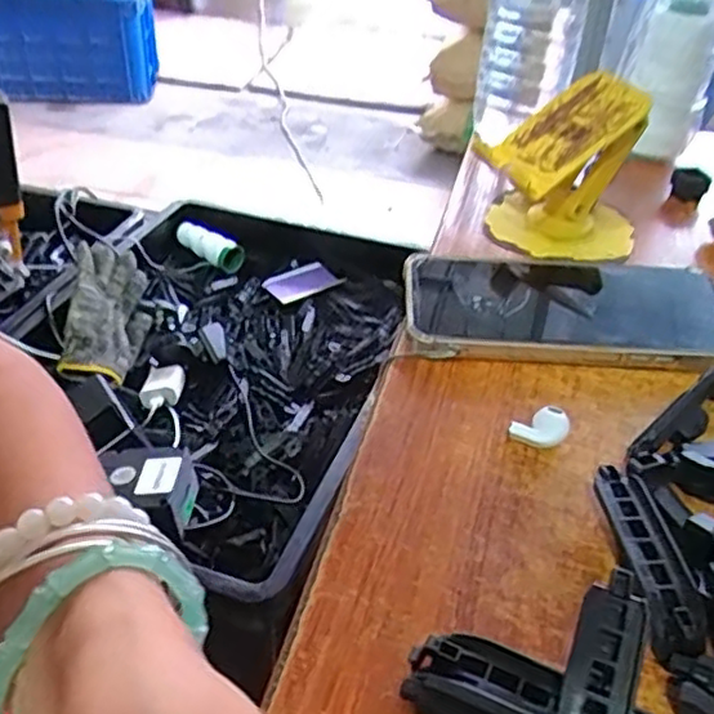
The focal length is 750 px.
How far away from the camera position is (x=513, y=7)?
533 mm

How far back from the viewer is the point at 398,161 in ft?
6.672

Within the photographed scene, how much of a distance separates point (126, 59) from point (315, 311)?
63.97 inches

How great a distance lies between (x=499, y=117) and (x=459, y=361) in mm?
301

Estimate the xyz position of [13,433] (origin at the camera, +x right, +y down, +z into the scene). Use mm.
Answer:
(-114, 25, 249)

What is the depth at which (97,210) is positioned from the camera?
1.047 metres

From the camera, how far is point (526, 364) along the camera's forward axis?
0.362 meters

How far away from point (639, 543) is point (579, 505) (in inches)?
1.34

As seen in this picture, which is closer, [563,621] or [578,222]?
[563,621]

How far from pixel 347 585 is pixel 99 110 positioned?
7.434 ft

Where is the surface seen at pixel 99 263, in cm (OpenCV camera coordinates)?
(-30.6, -11.1, 89.0)

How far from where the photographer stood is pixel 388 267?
39.90 inches

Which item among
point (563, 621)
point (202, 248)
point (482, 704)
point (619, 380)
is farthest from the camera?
point (202, 248)

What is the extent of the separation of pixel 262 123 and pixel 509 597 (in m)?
2.080

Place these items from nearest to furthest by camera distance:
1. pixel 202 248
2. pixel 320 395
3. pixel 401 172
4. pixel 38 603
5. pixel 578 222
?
pixel 38 603
pixel 578 222
pixel 320 395
pixel 202 248
pixel 401 172

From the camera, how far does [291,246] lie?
1.087 metres

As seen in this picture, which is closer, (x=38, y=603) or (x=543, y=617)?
(x=38, y=603)

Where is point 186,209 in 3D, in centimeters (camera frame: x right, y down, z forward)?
(-24.9, -21.5, 109.0)

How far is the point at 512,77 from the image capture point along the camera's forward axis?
54.3 cm

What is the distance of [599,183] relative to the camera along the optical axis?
450 mm

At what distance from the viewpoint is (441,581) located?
0.263m

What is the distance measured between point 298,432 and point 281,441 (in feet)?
0.121

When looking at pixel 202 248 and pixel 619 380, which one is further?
pixel 202 248
